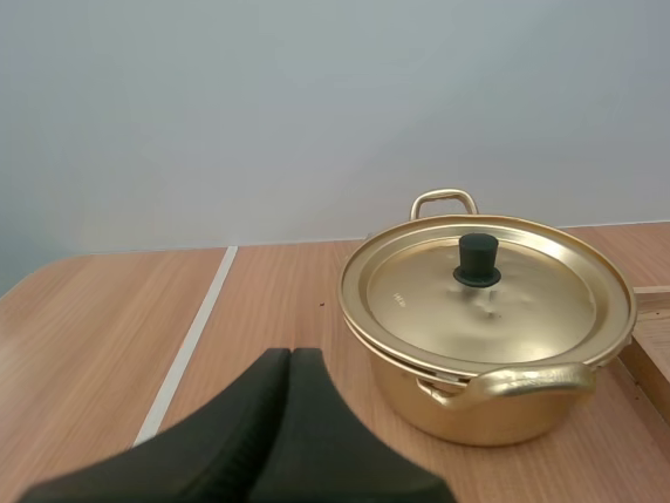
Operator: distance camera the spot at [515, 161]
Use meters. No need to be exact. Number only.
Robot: 0.44
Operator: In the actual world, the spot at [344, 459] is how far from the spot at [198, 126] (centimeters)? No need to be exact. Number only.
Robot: 42
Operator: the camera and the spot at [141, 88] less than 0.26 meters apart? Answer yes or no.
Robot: No.
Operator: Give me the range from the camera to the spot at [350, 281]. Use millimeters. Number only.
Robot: 294
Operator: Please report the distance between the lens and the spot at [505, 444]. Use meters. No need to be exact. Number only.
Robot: 0.25
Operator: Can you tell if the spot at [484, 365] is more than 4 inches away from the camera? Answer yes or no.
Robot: Yes.
